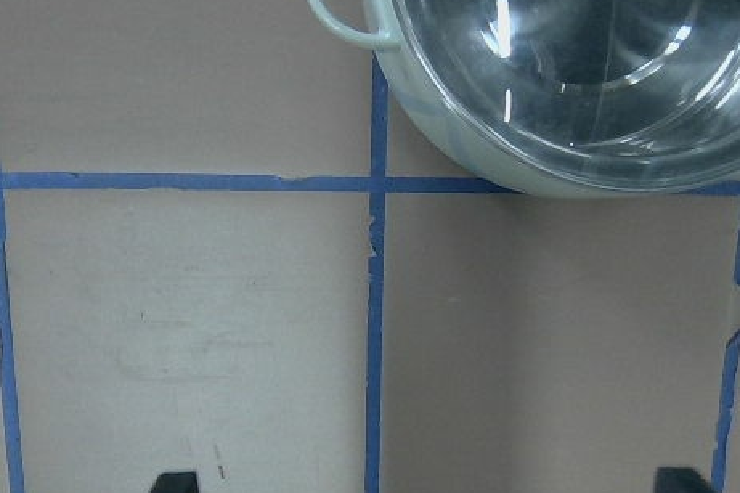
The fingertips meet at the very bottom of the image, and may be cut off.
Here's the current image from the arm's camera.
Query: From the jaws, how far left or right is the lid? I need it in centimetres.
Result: Right: 11.8 centimeters.
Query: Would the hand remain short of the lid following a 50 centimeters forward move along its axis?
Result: Nope.
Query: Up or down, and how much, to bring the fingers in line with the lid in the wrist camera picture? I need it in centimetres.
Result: Up: 11.1 centimeters.
